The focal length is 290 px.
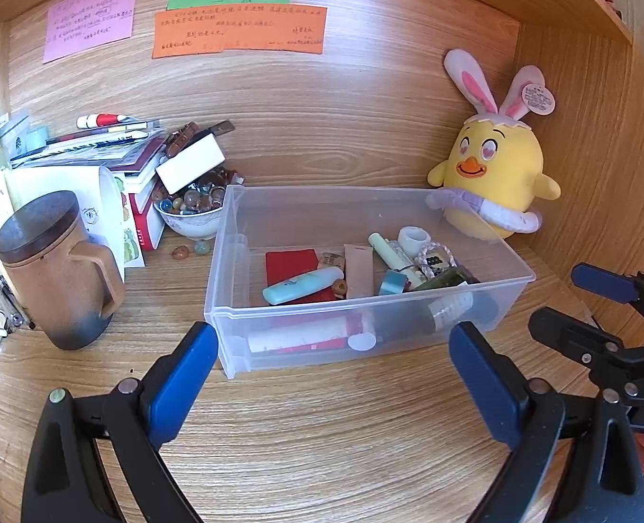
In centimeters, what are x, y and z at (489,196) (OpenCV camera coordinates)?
(20.4, -7.7, 30.6)

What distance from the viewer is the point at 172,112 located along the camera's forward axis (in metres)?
0.29

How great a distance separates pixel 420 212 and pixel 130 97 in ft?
1.28

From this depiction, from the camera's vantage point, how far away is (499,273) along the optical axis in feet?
0.81

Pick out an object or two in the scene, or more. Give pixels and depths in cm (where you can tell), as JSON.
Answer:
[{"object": "red card", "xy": [292, 264], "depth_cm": 29.5}, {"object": "brown mug", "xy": [62, 269]}, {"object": "yellow chick plush", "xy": [495, 184], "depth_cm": 29.9}, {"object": "clear plastic bin", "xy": [372, 302]}, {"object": "light blue tube", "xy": [303, 285], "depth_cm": 22.8}]

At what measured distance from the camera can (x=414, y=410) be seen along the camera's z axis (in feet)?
0.62

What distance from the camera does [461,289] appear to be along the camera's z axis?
18.7 centimetres

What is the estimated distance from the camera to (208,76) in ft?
0.91

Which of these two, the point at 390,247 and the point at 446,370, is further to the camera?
the point at 390,247

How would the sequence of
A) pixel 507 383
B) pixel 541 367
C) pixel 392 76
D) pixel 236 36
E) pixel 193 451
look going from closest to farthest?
1. pixel 507 383
2. pixel 193 451
3. pixel 541 367
4. pixel 236 36
5. pixel 392 76

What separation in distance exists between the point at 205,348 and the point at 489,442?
208 mm

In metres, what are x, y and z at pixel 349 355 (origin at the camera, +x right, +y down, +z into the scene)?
(0.021, 0.073, 0.216)

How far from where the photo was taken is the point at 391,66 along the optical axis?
1.031 feet

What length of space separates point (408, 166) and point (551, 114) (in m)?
0.25

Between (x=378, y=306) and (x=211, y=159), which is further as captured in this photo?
(x=211, y=159)

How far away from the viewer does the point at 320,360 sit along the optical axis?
21.3cm

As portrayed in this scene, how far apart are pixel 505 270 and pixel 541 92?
0.28 m

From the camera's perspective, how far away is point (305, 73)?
0.992 ft
